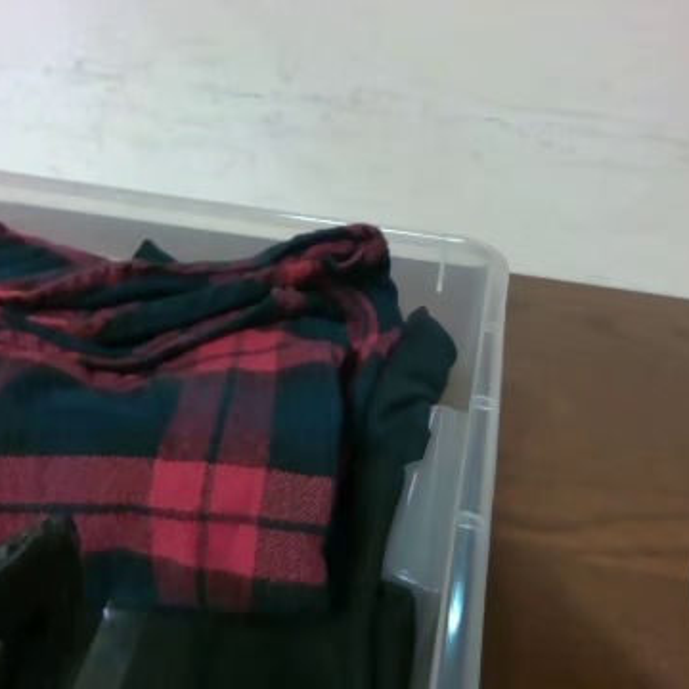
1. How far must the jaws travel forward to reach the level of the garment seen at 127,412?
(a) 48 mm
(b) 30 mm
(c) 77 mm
c
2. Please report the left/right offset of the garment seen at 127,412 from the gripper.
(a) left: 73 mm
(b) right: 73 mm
a
